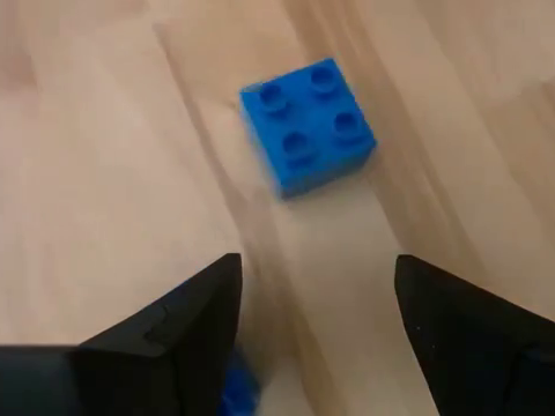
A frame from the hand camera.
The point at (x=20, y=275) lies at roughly 127 millimetres from the camera.
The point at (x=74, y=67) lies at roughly 142 millimetres from the camera.
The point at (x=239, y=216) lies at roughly 129 millimetres from the camera.
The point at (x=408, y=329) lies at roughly 97 millimetres from the camera.
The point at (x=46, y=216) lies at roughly 131 millimetres from the camera.
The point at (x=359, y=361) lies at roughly 118 millimetres from the camera.
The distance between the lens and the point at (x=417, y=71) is 138 millimetres.
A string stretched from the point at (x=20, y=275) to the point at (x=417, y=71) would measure 158 millimetres.
